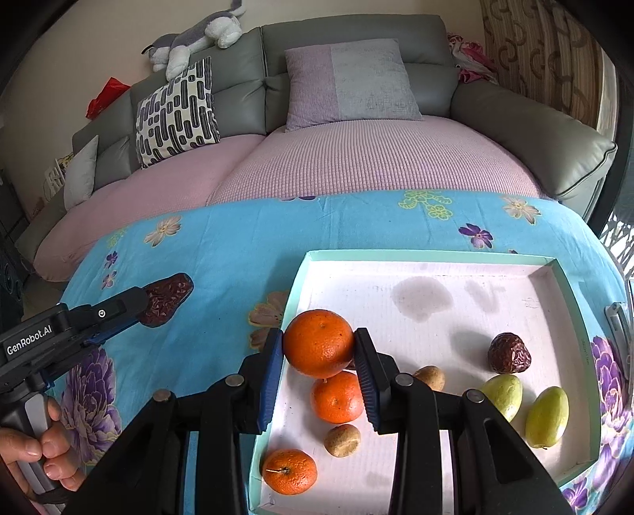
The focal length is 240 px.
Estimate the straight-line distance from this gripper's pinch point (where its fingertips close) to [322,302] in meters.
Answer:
0.100

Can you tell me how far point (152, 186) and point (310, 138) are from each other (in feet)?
1.561

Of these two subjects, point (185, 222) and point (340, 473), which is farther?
point (185, 222)

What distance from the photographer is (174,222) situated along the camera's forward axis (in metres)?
0.383

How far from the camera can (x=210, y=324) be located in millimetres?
237

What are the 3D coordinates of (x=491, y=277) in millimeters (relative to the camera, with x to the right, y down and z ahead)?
(188, 6, 211)

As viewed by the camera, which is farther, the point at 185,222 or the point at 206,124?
the point at 206,124

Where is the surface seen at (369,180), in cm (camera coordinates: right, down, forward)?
(9.0, -15.4, 38.2)

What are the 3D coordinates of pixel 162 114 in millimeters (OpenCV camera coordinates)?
(-573, -594, 631)

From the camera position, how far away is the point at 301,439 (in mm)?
150

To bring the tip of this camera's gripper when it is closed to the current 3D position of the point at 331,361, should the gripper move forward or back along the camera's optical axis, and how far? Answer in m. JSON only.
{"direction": "back", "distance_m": 0.023}

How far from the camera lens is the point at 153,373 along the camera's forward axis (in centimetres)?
20.0

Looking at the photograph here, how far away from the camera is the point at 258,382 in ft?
0.253

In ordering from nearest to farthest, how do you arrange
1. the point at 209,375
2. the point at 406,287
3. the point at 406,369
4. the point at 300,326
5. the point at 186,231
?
the point at 300,326 < the point at 406,369 < the point at 209,375 < the point at 406,287 < the point at 186,231

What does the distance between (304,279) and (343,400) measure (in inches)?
4.49

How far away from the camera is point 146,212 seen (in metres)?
0.480

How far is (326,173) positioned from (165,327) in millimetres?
354

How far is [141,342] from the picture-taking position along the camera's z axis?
0.752 feet

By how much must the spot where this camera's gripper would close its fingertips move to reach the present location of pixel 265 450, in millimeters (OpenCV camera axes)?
(-36, 87, 5)

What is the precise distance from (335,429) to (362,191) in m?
0.344

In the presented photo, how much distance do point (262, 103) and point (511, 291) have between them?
98.3cm

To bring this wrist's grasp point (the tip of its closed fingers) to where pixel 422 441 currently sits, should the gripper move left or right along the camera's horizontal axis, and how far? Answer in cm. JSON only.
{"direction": "right", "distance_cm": 2.7}

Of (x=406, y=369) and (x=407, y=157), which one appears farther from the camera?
(x=407, y=157)

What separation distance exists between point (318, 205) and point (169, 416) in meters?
0.323

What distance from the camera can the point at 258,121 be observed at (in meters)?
0.795

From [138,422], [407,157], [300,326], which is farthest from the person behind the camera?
[407,157]

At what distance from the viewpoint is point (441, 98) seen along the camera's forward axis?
24.62 inches
